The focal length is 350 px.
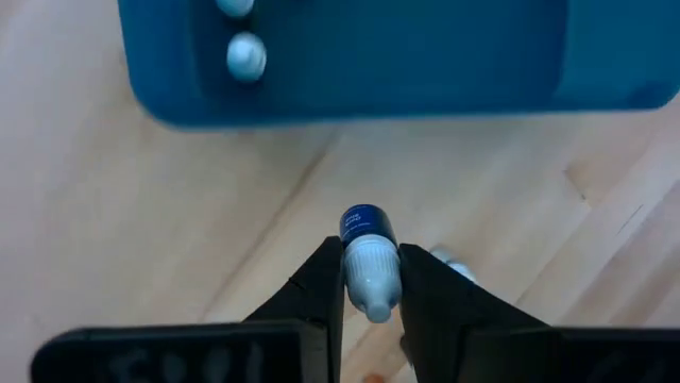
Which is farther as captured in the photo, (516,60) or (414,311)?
(516,60)

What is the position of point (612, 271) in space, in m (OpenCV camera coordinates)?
(0.217, 0.062, 0.274)

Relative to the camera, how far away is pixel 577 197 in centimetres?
25.2

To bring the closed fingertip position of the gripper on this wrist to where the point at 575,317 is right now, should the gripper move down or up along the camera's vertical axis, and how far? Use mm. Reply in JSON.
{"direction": "down", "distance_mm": 80}

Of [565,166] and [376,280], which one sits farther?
[565,166]

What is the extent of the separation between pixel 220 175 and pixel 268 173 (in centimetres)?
2.7

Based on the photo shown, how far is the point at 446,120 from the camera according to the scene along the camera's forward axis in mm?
219

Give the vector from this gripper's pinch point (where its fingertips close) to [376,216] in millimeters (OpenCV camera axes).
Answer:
(1, -12, 6)

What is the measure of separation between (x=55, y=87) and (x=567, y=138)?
313 millimetres

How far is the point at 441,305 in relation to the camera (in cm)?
7.4

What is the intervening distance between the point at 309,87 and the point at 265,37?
35mm

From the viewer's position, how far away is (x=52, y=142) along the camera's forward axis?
178 mm

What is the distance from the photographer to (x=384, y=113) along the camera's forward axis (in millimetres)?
207

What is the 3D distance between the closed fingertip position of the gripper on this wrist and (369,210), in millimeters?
17

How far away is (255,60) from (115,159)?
10.1 cm

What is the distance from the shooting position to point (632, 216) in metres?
0.267

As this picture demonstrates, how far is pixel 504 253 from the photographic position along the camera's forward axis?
0.819 ft

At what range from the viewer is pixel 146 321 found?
20.8 centimetres

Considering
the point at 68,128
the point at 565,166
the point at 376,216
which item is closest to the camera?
the point at 376,216

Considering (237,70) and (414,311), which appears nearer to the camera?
(414,311)

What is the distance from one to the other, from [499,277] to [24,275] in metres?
0.300

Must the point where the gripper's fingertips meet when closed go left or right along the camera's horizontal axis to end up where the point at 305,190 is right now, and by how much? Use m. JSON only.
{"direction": "left", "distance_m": 0.033}

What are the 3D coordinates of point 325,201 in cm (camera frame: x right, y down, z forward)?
(-1.1, 0.4, 21.5)

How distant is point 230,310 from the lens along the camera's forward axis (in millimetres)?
217

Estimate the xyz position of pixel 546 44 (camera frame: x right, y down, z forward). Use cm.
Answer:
(13.2, -9.7, 22.0)

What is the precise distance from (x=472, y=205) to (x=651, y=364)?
0.206 m

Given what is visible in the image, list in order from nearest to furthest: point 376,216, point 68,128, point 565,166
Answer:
point 376,216 → point 68,128 → point 565,166
